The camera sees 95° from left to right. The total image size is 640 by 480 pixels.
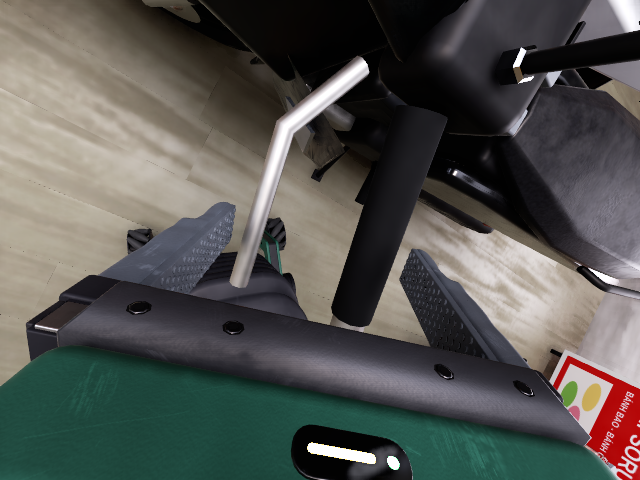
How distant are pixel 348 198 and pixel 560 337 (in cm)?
214.9

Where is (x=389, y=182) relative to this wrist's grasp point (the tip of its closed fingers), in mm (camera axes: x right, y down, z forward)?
(44, -40, 4)

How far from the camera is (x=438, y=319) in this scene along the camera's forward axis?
0.135 m

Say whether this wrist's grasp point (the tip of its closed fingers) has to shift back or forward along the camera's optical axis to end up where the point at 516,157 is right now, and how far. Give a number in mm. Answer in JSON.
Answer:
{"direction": "forward", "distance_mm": 351}

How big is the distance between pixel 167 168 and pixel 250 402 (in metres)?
1.030

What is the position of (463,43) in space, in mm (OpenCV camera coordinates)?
(71, -97, 146)

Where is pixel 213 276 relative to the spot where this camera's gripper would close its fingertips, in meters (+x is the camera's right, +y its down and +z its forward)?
(-0.203, 0.067, 0.376)

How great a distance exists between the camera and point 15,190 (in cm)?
79.4

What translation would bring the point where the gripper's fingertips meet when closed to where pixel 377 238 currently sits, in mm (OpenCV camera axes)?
(38, -4, 14)

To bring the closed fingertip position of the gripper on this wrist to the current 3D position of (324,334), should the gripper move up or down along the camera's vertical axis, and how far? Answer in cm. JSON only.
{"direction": "down", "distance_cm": 2.0}

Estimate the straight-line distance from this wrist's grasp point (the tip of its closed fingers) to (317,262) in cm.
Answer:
104.1

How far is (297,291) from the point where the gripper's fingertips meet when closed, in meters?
1.050

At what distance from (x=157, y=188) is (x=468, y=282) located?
1570 millimetres

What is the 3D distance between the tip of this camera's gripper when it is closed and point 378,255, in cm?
4.4

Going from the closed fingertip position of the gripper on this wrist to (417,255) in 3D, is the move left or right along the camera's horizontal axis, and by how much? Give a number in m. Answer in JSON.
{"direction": "right", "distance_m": 0.057}

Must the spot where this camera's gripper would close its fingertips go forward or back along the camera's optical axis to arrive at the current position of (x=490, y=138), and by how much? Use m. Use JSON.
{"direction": "forward", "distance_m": 0.370}

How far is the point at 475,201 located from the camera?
63.1cm

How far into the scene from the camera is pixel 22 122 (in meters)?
0.774

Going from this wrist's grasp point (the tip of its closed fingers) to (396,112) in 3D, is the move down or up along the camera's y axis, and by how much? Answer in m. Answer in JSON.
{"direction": "up", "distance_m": 0.083}

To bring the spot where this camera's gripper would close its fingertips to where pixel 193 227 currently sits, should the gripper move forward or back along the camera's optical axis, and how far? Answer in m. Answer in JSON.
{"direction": "back", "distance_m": 0.053}
